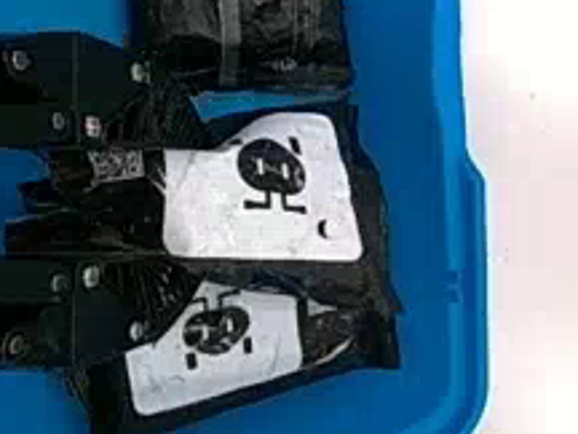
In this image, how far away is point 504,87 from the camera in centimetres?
32.3

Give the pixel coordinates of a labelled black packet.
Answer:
(266, 191)

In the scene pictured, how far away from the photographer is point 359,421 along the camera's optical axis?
24.6 centimetres

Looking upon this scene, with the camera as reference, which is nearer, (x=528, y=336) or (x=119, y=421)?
(x=119, y=421)

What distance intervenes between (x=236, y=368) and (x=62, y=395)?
0.211 feet

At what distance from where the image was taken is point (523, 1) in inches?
12.54

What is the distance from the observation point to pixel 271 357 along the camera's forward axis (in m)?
0.247

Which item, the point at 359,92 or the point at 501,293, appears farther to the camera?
the point at 501,293

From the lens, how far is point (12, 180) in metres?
0.221

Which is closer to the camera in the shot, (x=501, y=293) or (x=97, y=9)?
(x=97, y=9)

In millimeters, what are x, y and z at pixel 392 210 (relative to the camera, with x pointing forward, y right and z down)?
(255, 46, -3)

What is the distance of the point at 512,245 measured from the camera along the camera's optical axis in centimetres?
34.6

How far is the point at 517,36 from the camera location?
1.055 ft

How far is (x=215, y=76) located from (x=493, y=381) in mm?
256

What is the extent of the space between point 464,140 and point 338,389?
0.126 m

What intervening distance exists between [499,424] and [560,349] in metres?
0.071

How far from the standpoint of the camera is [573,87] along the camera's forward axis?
34.9 cm

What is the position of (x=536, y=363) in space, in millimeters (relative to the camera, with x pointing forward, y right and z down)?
(374, 168, 100)
